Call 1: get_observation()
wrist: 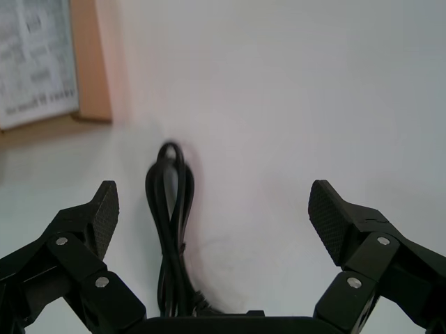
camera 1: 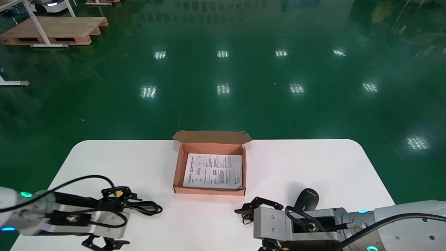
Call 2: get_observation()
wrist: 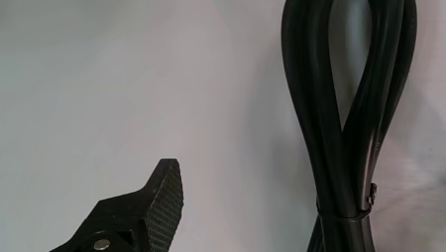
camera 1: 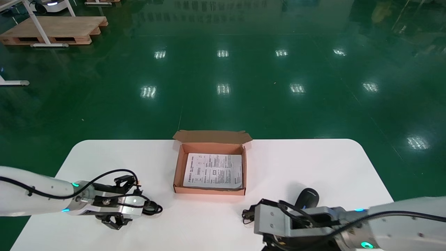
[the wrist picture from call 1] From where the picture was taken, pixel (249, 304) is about 30.4 cm away.
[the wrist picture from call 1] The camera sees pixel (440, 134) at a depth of 24.2 cm.
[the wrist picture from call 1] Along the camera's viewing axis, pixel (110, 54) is 30.9 cm out.
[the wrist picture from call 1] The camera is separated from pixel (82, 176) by 34.0 cm.
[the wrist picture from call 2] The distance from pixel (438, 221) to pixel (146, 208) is 11.8 cm.
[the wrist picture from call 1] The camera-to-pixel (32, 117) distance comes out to 34.3 cm.
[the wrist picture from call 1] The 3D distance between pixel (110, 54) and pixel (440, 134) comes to 30.4 cm.
